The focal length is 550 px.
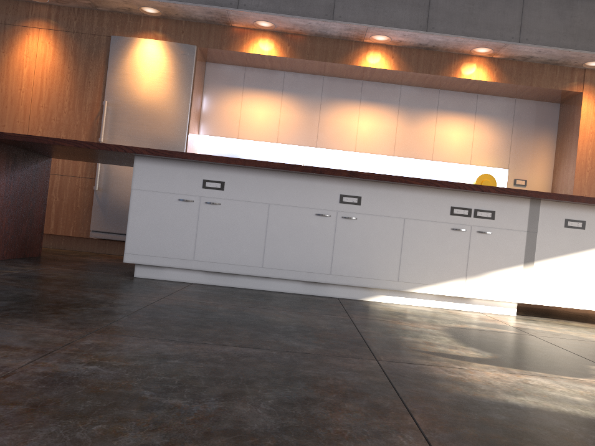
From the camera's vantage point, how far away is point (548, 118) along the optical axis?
270 inches

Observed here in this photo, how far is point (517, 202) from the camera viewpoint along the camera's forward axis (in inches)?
164

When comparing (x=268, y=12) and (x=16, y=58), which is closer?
(x=268, y=12)

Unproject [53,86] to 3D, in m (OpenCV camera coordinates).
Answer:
(-2.72, -1.52, 6.30)

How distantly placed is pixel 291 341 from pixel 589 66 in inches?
222

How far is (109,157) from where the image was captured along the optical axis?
14.9 feet

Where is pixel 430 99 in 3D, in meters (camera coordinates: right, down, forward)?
(1.66, -1.55, 6.86)

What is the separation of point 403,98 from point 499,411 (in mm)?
5711

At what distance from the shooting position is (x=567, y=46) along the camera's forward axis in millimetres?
5826

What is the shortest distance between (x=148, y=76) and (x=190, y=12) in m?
0.84

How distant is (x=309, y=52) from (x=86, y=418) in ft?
18.5

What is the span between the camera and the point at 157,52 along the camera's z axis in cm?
625

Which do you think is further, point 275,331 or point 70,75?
point 70,75

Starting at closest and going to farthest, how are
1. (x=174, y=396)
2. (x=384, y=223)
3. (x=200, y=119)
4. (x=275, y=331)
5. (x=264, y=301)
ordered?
(x=174, y=396) → (x=275, y=331) → (x=264, y=301) → (x=384, y=223) → (x=200, y=119)

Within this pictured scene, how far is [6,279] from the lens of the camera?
3.38 m

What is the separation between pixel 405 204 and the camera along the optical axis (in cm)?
417

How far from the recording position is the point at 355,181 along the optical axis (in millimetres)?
4172

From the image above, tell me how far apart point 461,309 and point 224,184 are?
2057mm

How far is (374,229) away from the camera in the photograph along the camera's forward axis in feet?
13.7

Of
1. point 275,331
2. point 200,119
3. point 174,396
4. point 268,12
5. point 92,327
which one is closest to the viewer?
point 174,396

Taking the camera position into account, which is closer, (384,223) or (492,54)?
(384,223)

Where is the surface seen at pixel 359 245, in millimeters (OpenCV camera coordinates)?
(473, 173, 4165)

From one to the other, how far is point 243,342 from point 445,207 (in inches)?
96.1
